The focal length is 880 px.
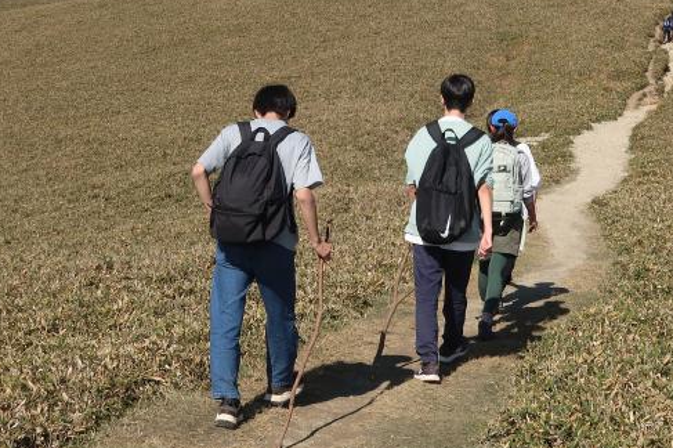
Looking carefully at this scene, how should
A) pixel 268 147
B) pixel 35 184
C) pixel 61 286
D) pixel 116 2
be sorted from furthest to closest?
pixel 116 2 → pixel 35 184 → pixel 61 286 → pixel 268 147

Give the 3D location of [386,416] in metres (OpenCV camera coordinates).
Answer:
(0.49, 1.86, 8.69)

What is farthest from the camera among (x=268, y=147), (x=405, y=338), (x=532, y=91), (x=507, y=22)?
(x=507, y=22)

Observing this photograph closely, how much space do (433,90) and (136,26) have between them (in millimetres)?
21939

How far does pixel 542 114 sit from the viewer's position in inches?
1237

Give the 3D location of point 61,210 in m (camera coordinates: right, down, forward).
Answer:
(-7.66, -0.40, 24.95)

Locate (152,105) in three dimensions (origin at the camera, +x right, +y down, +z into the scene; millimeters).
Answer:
(-7930, -5144, 38043)

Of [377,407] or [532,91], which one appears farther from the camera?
[532,91]

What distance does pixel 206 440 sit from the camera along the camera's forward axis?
8.16 metres

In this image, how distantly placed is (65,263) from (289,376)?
8758mm

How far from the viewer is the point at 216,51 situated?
4596cm

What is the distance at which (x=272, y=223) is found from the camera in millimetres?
8058

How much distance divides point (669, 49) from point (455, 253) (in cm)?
3511

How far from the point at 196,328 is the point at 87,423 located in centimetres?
283

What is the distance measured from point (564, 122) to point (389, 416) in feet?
75.2

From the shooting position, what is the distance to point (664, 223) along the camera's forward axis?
16.6m

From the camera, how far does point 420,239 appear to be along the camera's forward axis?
9.23m

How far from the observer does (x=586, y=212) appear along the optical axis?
63.7 ft

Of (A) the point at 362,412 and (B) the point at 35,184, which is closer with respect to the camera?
(A) the point at 362,412

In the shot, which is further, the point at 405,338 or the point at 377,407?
the point at 405,338

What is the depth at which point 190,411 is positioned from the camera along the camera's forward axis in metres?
8.86

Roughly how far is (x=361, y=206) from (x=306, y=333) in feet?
31.4

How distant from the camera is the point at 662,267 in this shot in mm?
13356
